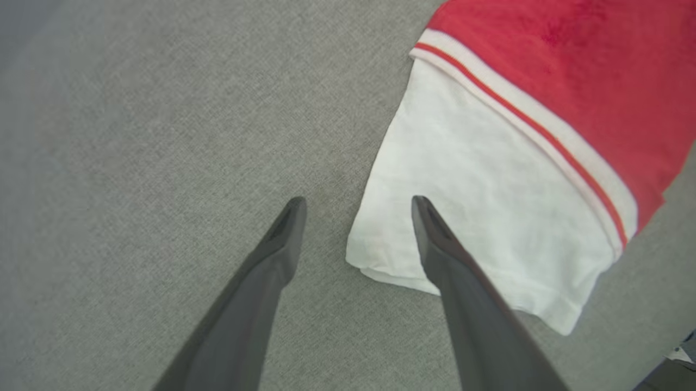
Q: Where in the image do you see the white sleeve, and how far from the camera (in millimetres)? Not visible? Then just say 'None'.
A: x=478, y=216, 142 mm
